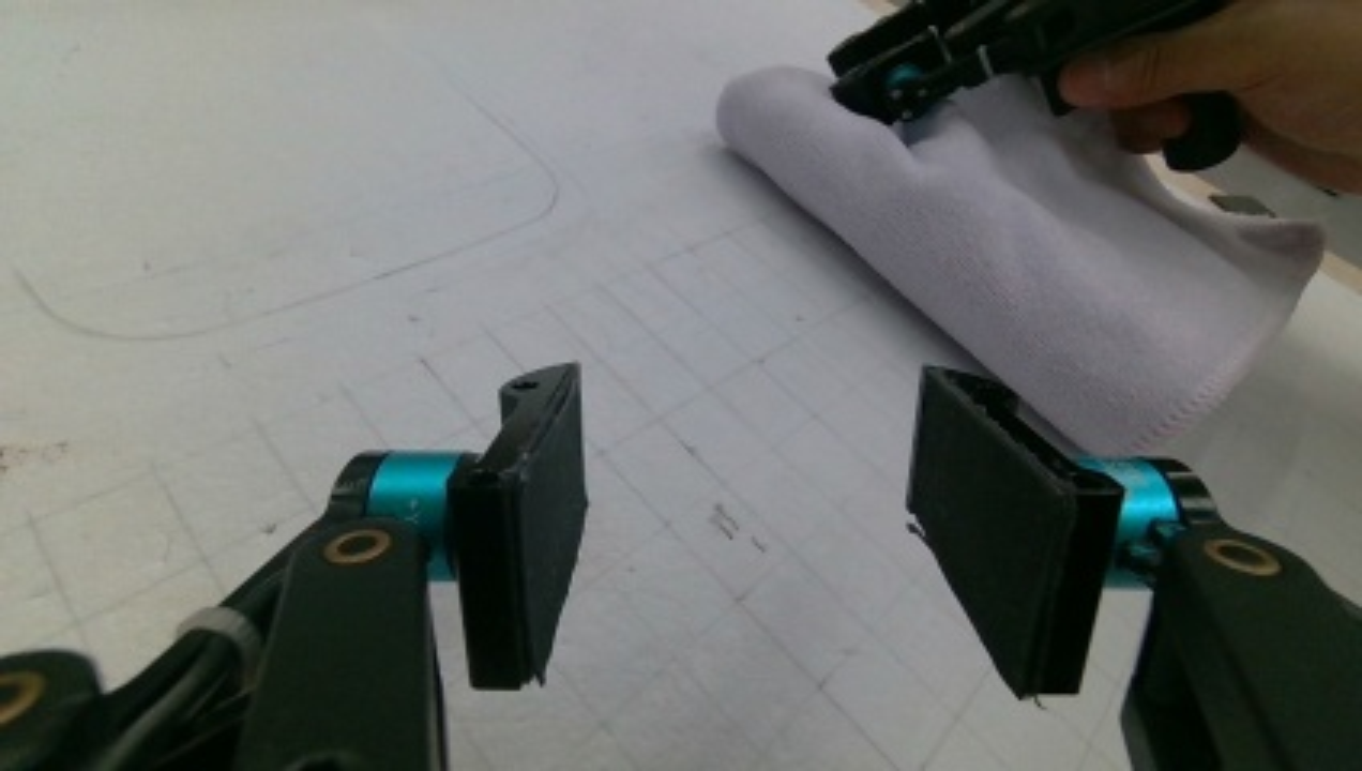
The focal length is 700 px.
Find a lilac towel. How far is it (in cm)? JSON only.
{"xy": [1113, 290], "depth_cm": 20.6}
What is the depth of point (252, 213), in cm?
19.1
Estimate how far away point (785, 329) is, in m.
0.21
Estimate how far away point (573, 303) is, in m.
0.20
